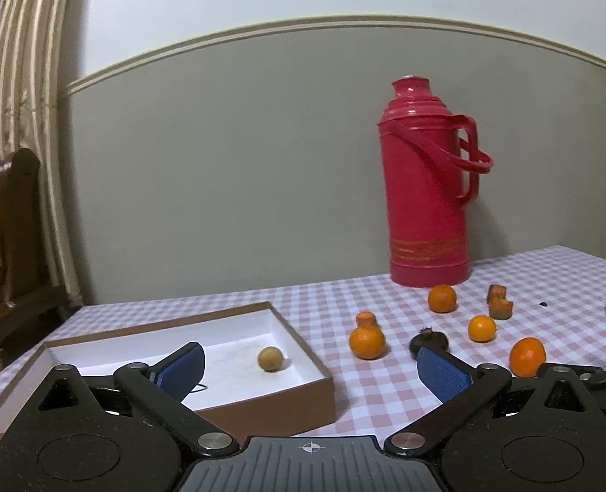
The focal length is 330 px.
what is distance of the surface at (523, 275) to the camera

About 19.8 inches

Depth reading at the brown box at (268, 407)?

About 8.7 inches

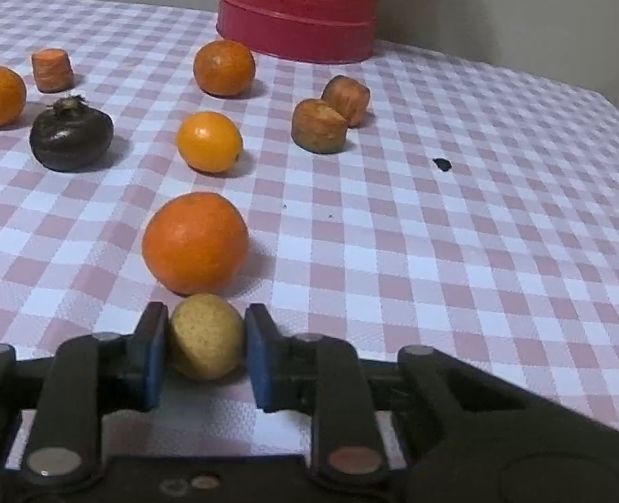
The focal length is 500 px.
what is distance of the larger orange at (195, 252) to the camera

About 6.9 inches

Depth reading at the tan fruit at (203, 336)?

About 5.1 inches

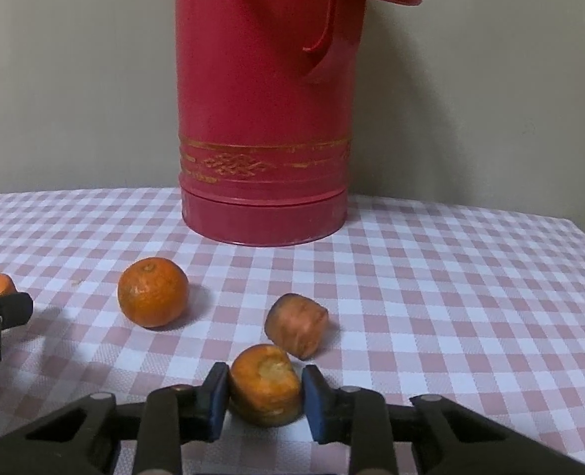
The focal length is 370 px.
what is distance of the tall red jug at (265, 111) to the camera

About 9.8 inches

Depth reading at the darker carrot stub at (298, 325)?

About 7.0 inches

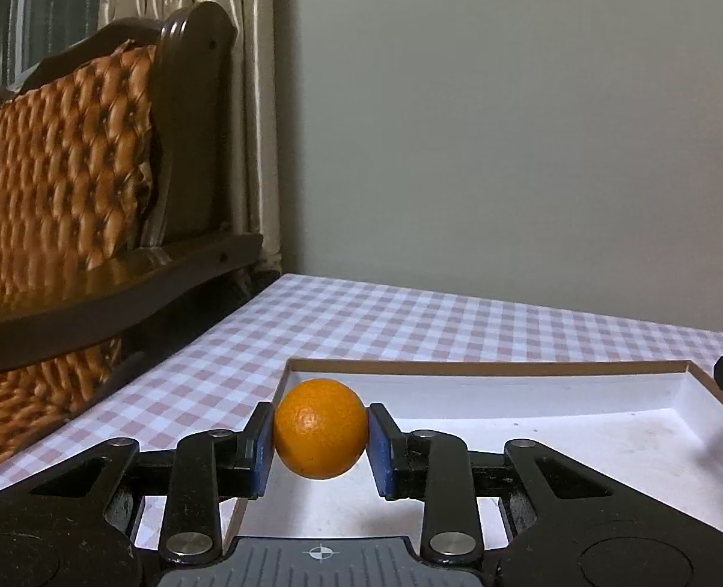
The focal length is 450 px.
what is distance of the woven cushion at (20, 179) to the camera

About 22.8 inches

Depth reading at the shallow white box at (531, 425)?

About 11.9 inches

